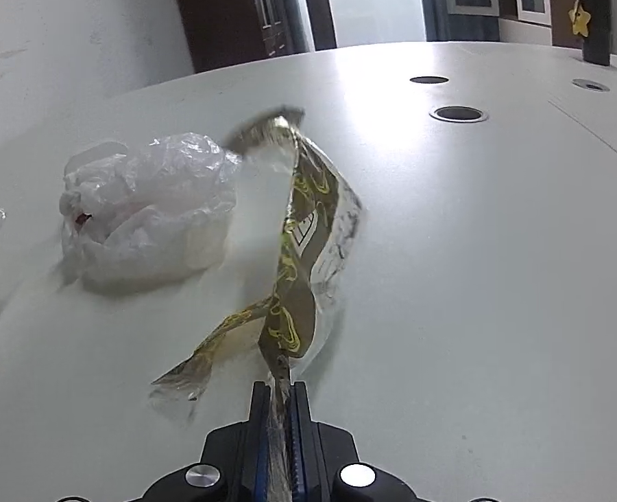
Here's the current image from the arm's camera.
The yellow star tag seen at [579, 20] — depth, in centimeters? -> ~66.2 cm
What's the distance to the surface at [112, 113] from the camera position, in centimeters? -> ~83.4 cm
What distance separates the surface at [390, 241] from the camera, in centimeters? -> ~23.8 cm
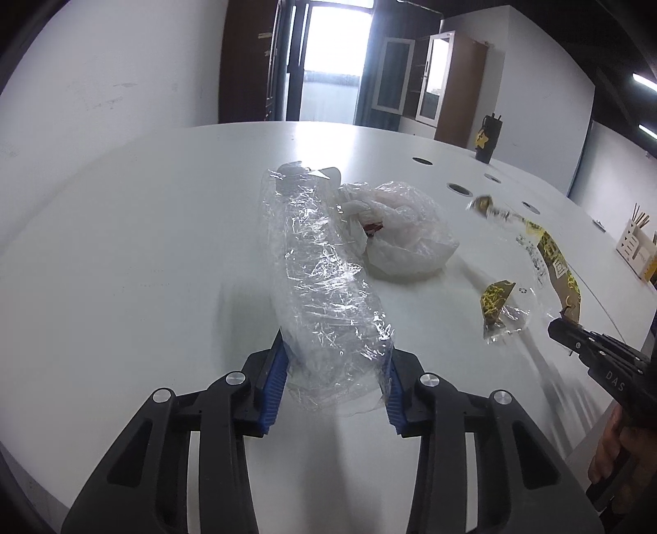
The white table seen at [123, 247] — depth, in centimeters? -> ~22.6 cm
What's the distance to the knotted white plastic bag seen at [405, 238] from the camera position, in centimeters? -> ~23.2 cm
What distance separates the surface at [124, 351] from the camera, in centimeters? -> ~13.8 cm
